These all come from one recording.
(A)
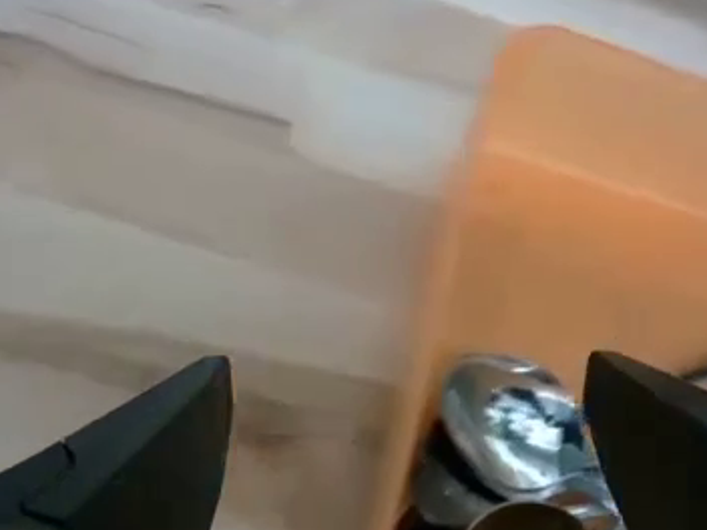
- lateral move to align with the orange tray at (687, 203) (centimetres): right: 12
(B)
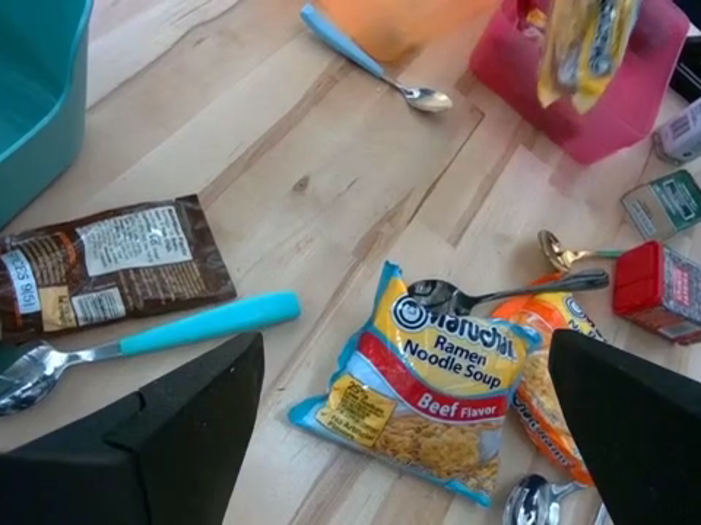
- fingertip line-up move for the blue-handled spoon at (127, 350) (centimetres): left: 14, then down: 8
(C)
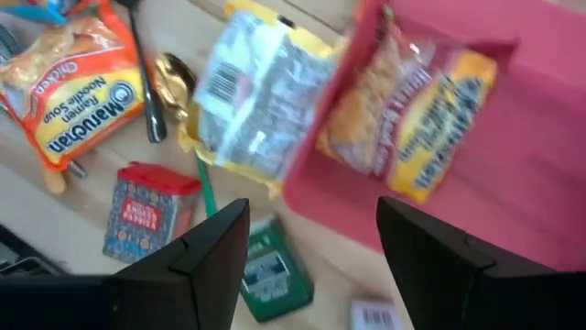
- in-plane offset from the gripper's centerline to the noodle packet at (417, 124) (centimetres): right: 8, then up: 1
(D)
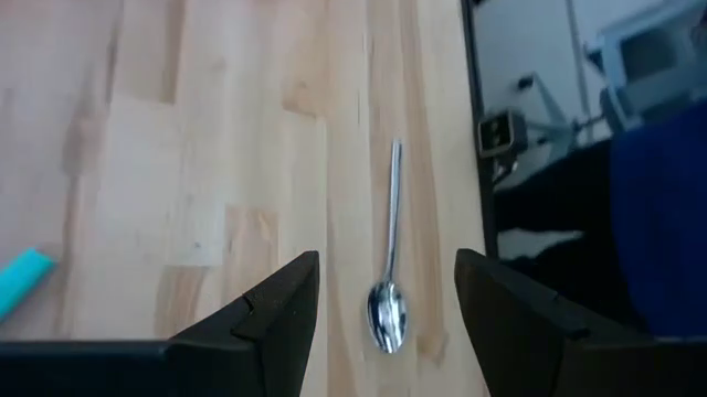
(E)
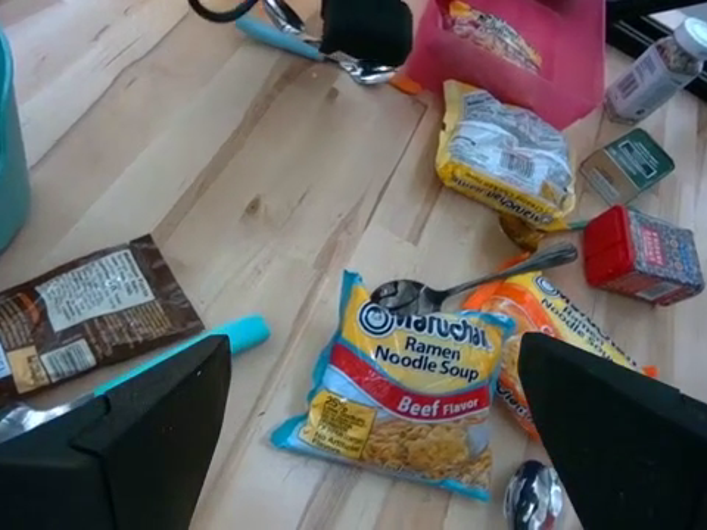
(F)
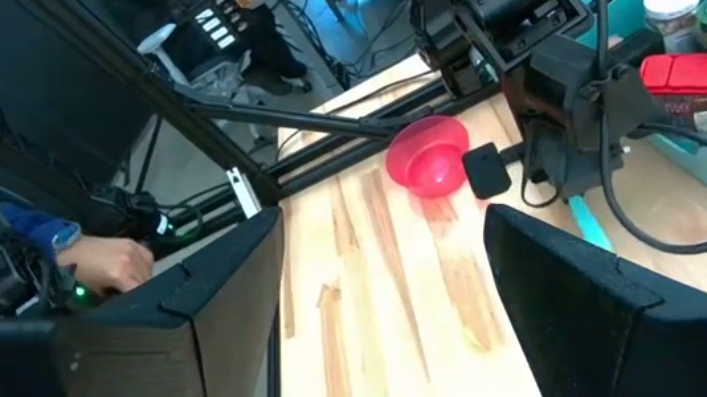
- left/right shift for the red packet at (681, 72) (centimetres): right: 31
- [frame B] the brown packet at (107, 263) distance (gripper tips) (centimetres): 23
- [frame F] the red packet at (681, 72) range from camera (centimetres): 41
